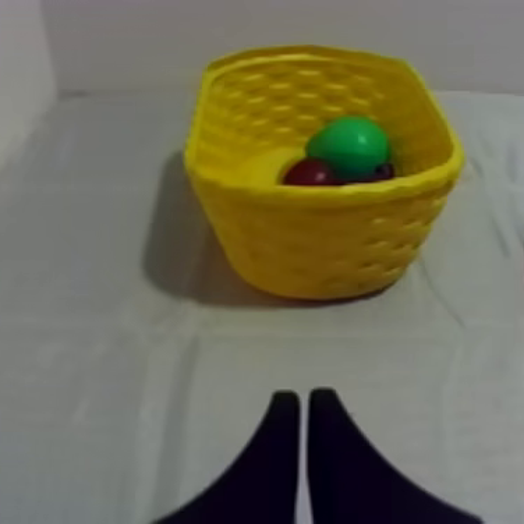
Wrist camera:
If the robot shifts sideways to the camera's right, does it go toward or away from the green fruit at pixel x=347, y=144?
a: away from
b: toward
b
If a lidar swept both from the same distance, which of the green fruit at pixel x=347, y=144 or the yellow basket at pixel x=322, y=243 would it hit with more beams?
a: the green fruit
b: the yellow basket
b
